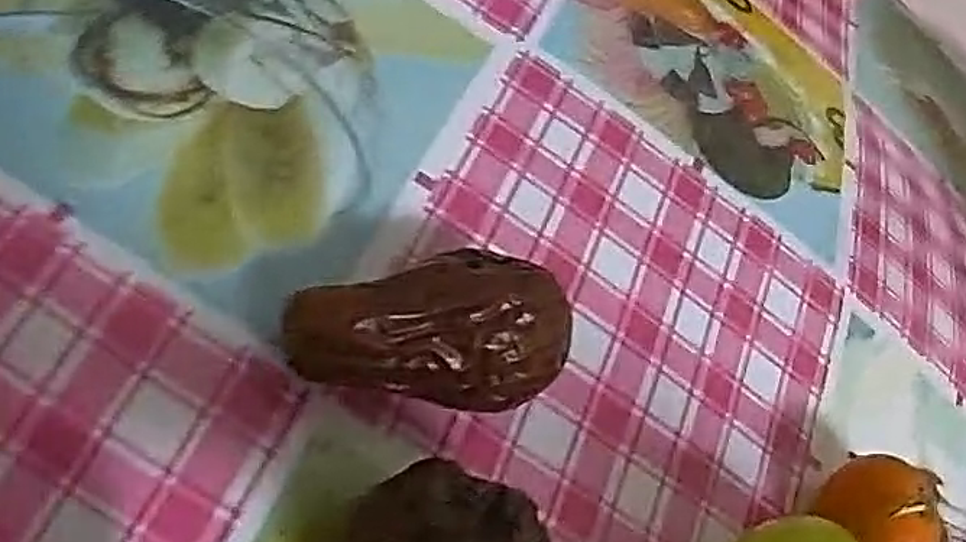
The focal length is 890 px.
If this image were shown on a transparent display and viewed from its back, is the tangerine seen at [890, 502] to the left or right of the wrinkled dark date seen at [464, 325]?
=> Left.
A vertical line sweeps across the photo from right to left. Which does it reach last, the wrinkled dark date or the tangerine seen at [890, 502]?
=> The wrinkled dark date.
